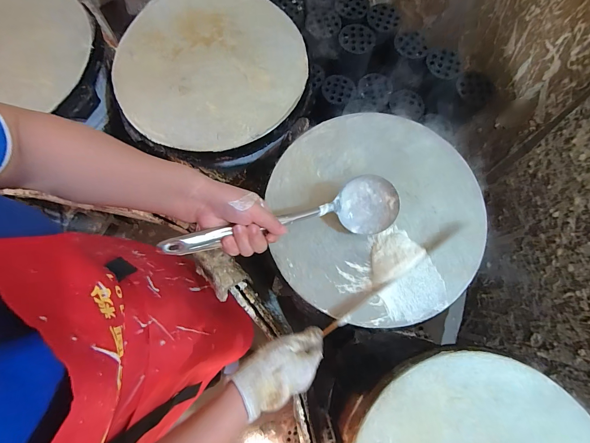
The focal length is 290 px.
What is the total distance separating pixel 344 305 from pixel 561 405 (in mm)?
342

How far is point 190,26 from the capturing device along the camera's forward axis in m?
0.614

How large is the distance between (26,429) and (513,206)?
1.348 m

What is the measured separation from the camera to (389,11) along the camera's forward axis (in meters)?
0.829

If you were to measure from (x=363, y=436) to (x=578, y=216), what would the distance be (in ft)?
2.778

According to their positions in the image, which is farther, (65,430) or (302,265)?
(302,265)

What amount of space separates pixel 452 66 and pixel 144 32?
0.748m

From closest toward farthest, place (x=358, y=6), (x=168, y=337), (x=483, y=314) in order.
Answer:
1. (x=168, y=337)
2. (x=358, y=6)
3. (x=483, y=314)

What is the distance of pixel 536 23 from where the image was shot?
72.2 cm

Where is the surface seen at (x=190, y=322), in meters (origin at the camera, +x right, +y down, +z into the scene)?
(-0.186, 0.179, 0.521)

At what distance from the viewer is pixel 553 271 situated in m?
0.836

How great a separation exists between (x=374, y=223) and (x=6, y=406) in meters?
0.437

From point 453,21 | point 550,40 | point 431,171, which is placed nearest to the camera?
point 431,171

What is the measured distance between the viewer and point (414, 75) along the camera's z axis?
82.1 cm

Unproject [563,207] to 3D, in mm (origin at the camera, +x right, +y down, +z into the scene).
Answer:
(791, -40, 864)

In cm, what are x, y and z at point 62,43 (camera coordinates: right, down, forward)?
(-48.2, -36.9, 60.9)

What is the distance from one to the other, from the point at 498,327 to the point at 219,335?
917 mm

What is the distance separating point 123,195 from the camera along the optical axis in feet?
1.076

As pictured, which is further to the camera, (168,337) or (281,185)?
(281,185)

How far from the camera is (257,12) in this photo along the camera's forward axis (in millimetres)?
622

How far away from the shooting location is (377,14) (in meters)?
0.834

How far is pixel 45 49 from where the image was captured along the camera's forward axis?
2.019ft

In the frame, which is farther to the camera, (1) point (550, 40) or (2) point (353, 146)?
(1) point (550, 40)
